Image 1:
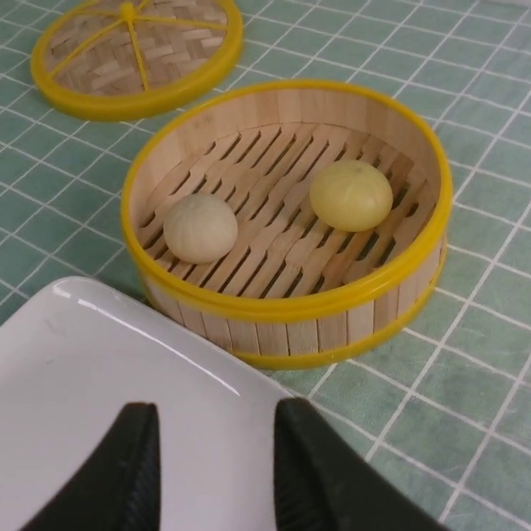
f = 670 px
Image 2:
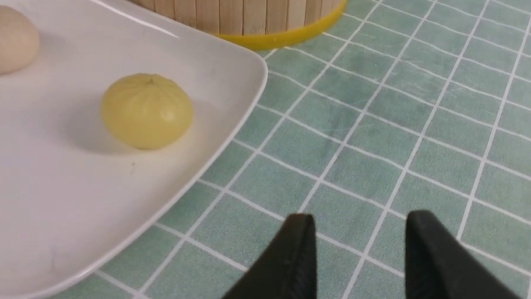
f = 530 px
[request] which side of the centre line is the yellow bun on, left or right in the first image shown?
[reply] right
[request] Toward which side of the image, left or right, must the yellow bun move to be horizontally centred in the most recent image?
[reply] right
